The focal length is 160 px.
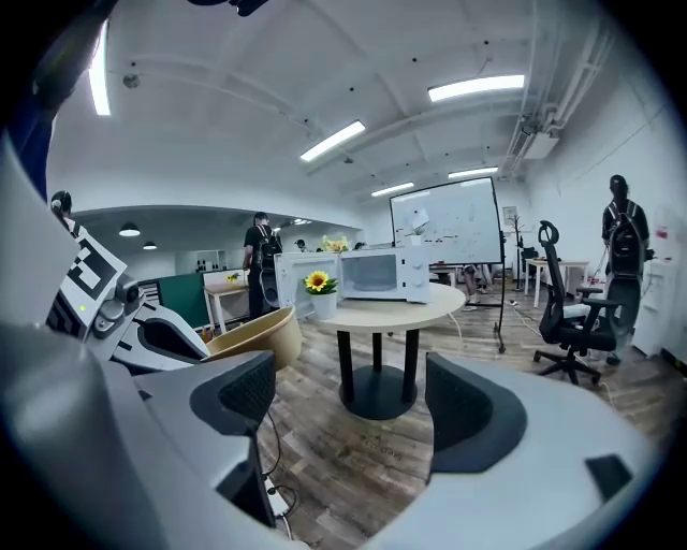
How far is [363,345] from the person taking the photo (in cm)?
170.9

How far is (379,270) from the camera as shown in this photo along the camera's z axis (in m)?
0.764

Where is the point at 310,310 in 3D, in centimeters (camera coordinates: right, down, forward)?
(-14.2, 15.1, 64.7)

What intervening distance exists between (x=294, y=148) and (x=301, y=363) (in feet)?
12.874

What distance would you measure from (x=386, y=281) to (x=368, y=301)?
0.136m

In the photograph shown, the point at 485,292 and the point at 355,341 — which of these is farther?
the point at 485,292

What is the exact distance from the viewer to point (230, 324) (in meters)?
2.273

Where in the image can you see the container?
[252,337]

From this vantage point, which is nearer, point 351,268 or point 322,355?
point 351,268

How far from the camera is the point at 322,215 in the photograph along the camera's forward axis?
4.505m

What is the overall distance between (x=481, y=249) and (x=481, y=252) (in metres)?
0.033

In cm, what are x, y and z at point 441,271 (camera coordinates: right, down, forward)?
(140.3, -4.3, 215.9)

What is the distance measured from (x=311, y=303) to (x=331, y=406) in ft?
2.670

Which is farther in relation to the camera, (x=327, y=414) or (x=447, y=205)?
(x=447, y=205)

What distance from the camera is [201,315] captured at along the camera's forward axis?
2.028m

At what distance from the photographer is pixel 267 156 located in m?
2.976

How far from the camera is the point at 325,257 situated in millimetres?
737

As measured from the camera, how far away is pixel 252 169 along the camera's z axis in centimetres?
282.5
